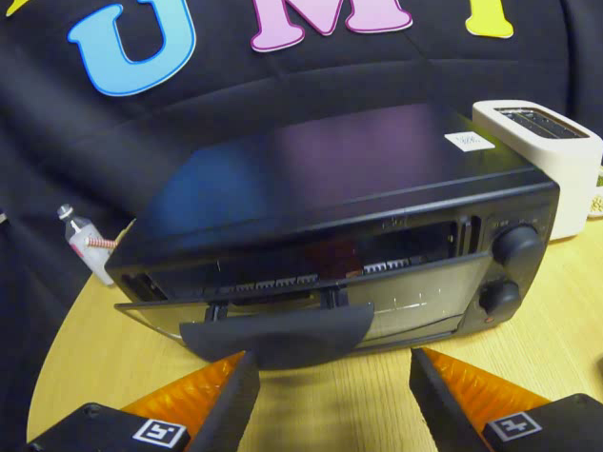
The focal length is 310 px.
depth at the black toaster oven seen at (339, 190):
0.190m.
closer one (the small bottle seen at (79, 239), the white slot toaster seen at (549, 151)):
The white slot toaster.
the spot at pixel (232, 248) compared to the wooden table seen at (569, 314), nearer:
The spot at pixel (232, 248).
